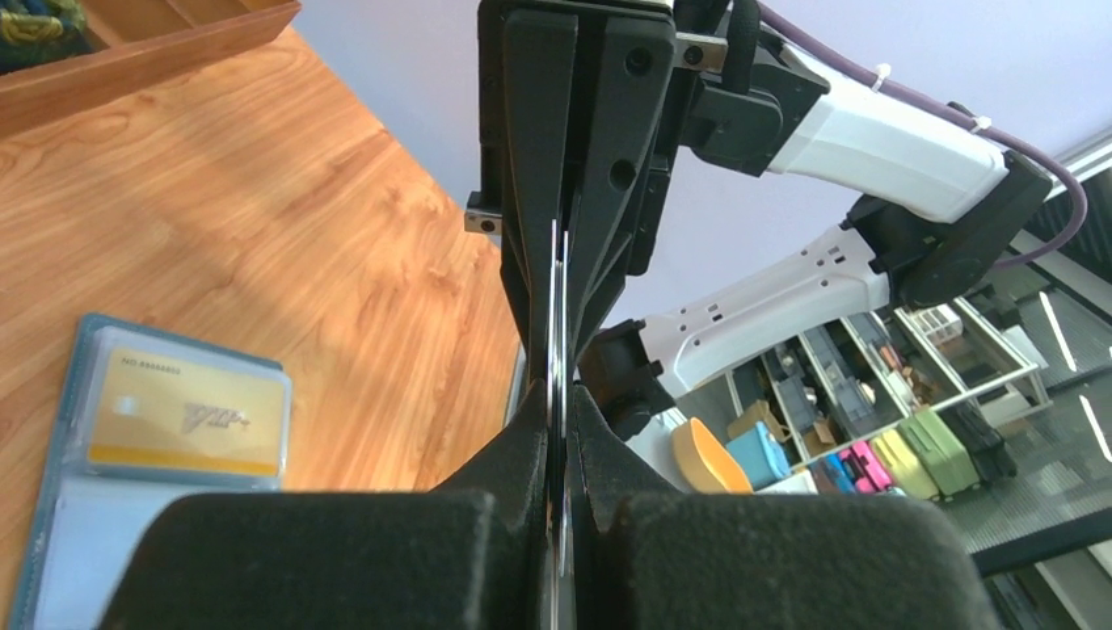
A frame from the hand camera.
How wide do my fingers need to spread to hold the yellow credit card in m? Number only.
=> 0.053
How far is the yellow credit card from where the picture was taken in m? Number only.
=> 0.278
